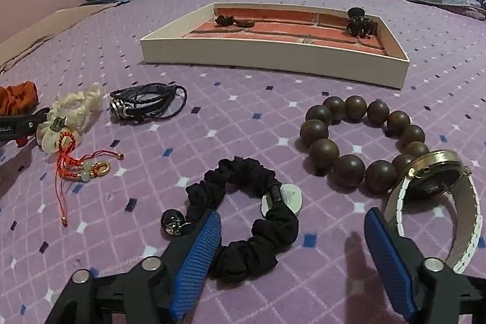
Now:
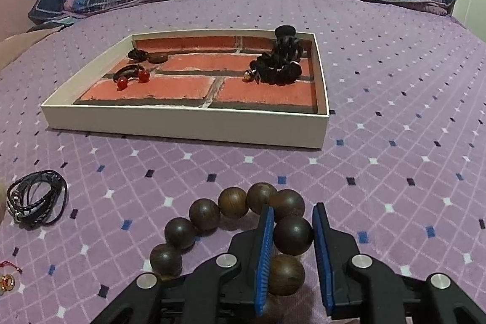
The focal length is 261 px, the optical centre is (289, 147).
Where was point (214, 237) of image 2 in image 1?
[342, 125]
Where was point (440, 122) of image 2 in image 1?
[484, 89]
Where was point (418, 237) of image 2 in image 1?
[478, 147]
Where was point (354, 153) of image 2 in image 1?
[424, 95]
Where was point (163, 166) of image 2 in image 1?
[279, 85]
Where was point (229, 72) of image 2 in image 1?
[313, 36]
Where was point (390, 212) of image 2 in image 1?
[457, 129]
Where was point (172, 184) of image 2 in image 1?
[292, 94]
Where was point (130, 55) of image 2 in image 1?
[217, 19]
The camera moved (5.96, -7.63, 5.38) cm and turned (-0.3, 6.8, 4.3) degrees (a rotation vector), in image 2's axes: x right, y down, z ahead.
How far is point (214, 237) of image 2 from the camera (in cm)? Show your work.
Match in image 1: (342, 125)
Lens distortion: too large to triangulate
Depth by eye ≈ 15.2 cm
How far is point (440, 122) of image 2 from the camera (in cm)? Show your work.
Match in image 1: (484, 89)
Lens distortion: too large to triangulate
Depth by eye ≈ 27.0 cm
